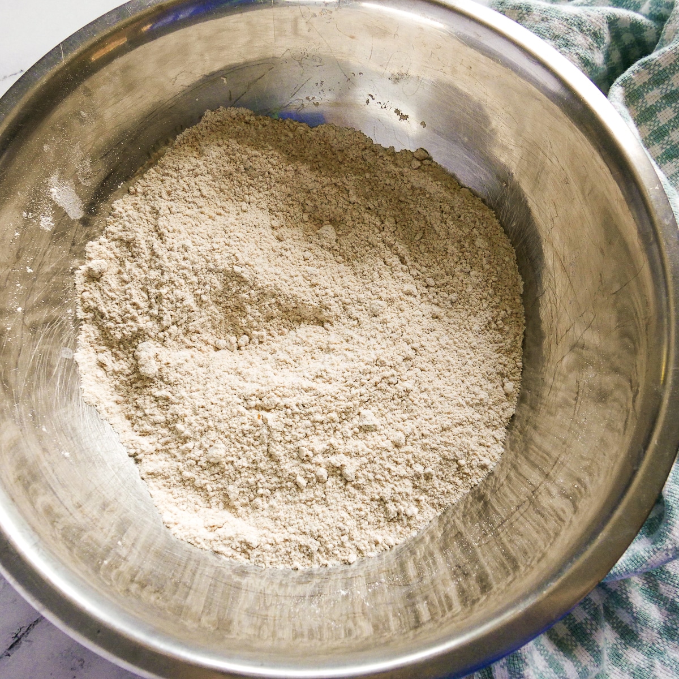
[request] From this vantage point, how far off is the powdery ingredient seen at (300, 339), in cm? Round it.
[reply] 26 cm
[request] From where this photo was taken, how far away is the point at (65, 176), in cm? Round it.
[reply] 26 cm
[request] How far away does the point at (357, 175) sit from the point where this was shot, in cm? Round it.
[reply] 28 cm
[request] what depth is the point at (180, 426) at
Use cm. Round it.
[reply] 25 cm
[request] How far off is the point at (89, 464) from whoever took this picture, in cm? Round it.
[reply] 25 cm
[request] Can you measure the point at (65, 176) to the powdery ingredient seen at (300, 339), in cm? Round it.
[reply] 10 cm
